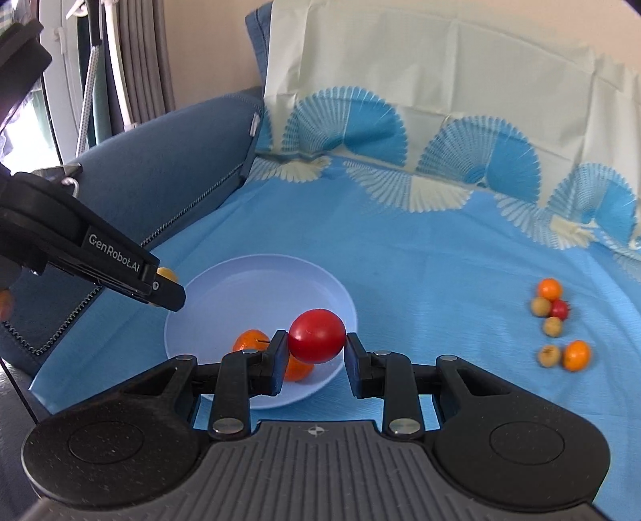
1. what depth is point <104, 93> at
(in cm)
Somewhere near 56.4 centimetres.
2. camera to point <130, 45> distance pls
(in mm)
575 millimetres from the camera.
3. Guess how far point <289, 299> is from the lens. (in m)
I'd say 0.332 metres.
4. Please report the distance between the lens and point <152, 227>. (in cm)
It's 37.8 centimetres away.
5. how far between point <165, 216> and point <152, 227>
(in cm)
2.9 centimetres
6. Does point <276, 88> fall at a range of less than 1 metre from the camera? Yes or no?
Yes.
